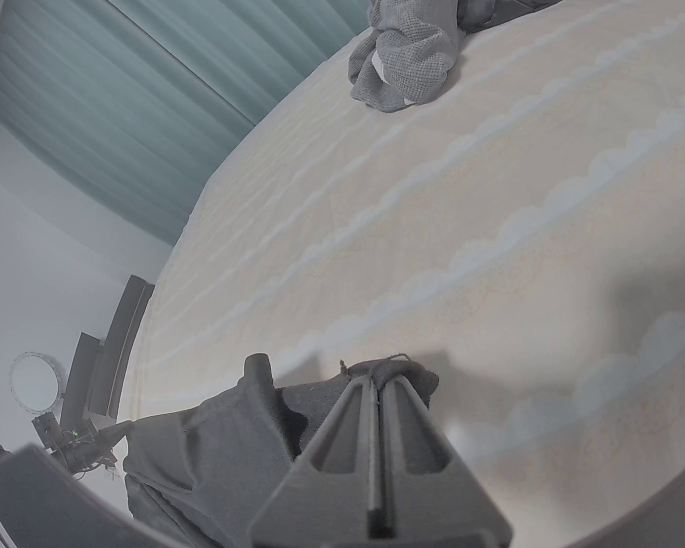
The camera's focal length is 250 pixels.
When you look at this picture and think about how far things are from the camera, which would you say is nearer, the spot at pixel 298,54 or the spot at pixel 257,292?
spot at pixel 257,292
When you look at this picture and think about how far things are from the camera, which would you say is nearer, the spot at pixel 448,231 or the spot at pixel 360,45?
spot at pixel 448,231
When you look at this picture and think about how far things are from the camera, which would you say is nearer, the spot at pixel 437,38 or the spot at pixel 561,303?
spot at pixel 561,303
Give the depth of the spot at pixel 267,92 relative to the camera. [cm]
121.0
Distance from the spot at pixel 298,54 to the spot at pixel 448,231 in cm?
148.0
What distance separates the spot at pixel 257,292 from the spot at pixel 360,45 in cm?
35.8
